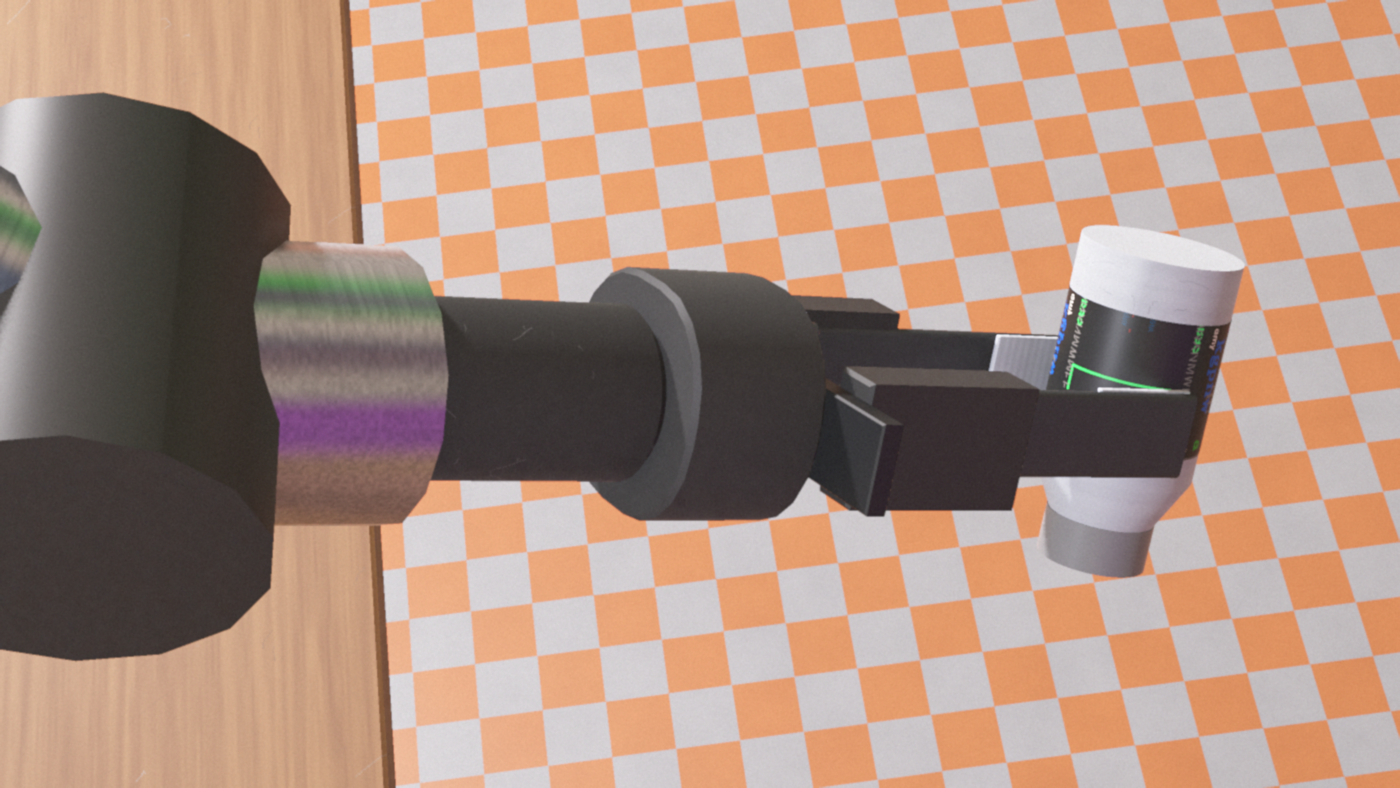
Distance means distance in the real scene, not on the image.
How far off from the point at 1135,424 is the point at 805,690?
4.543 ft

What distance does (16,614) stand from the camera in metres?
0.560

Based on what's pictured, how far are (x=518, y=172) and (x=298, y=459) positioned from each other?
1.835 m

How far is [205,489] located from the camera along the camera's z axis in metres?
0.527

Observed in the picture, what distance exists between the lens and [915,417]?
63.4 cm

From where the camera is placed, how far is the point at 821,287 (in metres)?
2.289

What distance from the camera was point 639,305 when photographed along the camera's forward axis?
63.4 centimetres

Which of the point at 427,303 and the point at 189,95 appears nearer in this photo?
the point at 427,303

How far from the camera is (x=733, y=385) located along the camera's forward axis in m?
0.616

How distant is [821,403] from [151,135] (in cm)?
17.0

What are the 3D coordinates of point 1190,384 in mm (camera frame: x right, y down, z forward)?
(129, -3, 697)

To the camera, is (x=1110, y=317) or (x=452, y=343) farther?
(x=1110, y=317)

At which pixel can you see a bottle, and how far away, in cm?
(1134, 341), 69.1 cm

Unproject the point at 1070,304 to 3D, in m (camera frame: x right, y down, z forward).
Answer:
(0.099, -0.024, 0.706)

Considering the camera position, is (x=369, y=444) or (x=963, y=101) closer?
(x=369, y=444)

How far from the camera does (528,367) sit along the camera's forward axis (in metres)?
0.601

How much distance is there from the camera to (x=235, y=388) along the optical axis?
1.775 feet

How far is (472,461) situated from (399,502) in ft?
0.074
